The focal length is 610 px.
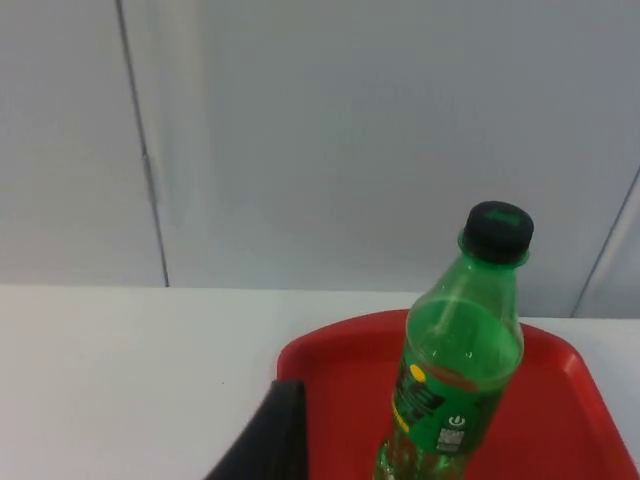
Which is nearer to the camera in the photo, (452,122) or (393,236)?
(452,122)

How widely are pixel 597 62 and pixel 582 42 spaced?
2.1 cm

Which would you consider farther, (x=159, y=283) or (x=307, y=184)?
(x=159, y=283)

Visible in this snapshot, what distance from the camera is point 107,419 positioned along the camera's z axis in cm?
45.5

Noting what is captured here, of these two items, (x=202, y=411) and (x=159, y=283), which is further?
(x=159, y=283)

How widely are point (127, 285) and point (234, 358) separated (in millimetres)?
126

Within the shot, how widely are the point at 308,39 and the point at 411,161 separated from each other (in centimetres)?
12.7

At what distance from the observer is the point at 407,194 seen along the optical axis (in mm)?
499

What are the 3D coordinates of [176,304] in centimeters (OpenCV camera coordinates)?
(-13.0, 4.7, 54.3)

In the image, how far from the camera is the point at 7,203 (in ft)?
1.585

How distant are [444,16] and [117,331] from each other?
353 millimetres

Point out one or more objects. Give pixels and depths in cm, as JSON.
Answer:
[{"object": "tray", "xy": [340, 380], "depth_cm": 49.3}]

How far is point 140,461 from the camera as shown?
43.2cm

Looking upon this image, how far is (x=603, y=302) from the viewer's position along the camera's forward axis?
1.990 feet

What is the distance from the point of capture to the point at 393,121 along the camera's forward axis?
45.0cm

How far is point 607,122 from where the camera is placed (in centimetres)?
46.4

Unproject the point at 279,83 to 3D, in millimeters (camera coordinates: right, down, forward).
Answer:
(-31, -116, 424)

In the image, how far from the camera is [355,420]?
46.6 cm
